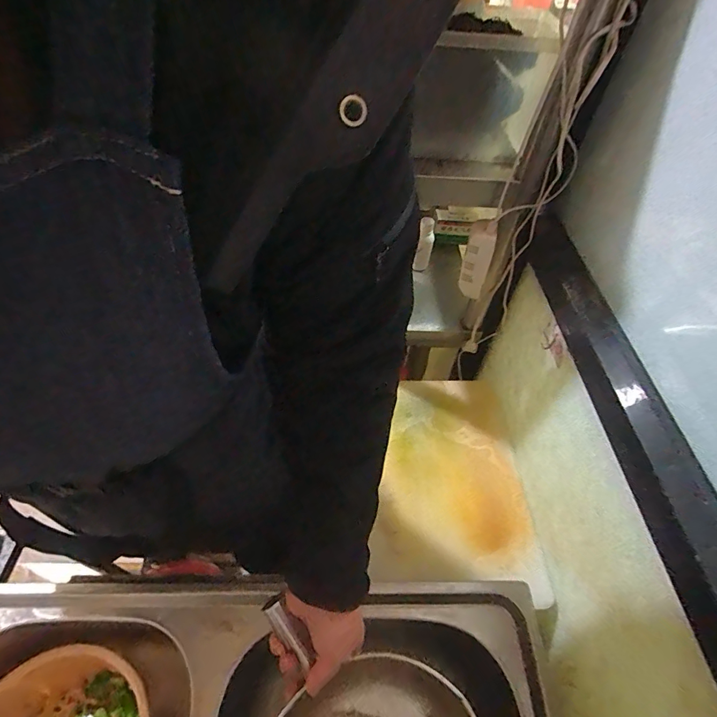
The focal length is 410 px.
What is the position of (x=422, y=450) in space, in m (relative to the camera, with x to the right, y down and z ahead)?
(0.116, 0.166, 0.737)

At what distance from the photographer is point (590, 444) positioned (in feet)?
1.699

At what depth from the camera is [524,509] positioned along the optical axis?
0.666 metres

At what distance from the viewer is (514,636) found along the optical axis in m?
0.501

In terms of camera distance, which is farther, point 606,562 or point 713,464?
point 606,562

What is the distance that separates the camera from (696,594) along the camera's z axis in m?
0.322

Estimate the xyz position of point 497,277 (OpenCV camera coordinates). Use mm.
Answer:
(236, -137, 694)

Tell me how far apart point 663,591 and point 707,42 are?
0.512 meters

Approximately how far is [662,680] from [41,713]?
75.7 cm

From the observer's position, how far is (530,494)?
0.669 meters

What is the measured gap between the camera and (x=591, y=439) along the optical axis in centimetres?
51.3

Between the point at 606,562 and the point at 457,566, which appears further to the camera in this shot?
the point at 457,566

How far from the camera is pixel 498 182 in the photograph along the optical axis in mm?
566

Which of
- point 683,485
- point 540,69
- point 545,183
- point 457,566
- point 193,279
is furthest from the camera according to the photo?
point 457,566

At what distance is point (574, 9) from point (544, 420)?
514mm

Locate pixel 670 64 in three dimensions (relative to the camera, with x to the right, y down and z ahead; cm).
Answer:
(29.6, -27.9, 38.7)

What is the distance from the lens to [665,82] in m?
0.394

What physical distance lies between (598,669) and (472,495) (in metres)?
0.259

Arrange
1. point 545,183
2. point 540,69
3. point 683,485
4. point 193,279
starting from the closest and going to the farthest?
point 193,279 → point 683,485 → point 540,69 → point 545,183

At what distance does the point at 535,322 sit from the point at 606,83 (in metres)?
0.330

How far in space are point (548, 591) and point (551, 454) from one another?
0.654 ft

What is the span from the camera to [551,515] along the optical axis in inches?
24.34

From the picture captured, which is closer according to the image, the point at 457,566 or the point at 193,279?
the point at 193,279
